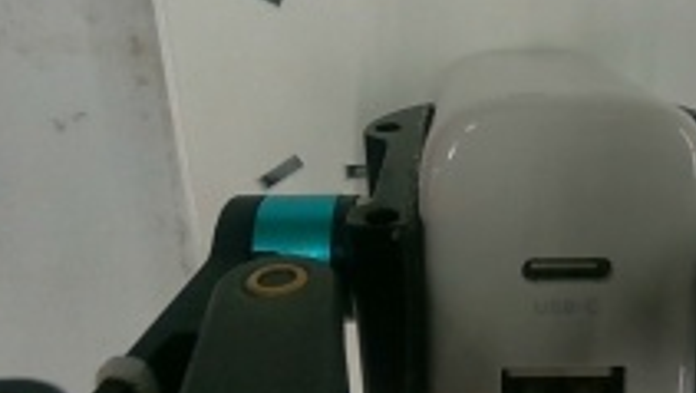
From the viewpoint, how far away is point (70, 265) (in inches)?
6.27

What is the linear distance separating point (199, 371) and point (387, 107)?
2.19 inches

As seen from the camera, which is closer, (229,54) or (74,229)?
(229,54)

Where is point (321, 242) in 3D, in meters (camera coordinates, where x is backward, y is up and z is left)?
(-0.092, -0.006, 0.003)

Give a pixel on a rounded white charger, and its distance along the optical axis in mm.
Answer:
(562, 318), 84 mm

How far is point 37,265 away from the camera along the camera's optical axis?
160mm

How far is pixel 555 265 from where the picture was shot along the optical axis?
8.2 centimetres

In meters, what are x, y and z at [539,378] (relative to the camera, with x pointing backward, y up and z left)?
(-0.087, -0.023, -0.024)

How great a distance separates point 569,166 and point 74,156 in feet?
0.352

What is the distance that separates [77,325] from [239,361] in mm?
107

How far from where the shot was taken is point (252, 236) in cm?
9.5

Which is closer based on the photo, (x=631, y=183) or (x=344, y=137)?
(x=631, y=183)

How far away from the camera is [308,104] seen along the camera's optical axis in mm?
112

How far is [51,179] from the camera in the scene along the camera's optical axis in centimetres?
15.5

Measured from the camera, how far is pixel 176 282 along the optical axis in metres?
0.157

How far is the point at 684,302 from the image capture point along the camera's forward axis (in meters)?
0.081
